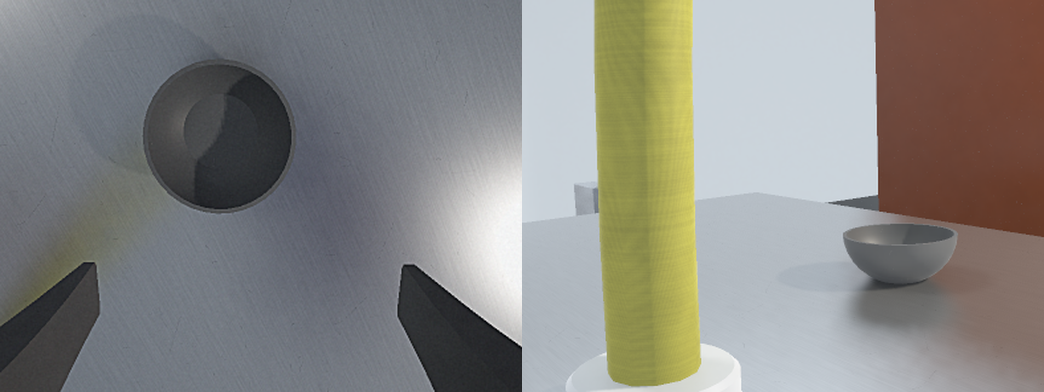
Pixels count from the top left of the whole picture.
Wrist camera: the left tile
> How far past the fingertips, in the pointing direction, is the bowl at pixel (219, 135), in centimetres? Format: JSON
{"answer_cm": 24.5}
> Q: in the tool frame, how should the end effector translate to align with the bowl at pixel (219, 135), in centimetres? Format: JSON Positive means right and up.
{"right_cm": -2.1, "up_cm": 0.3}
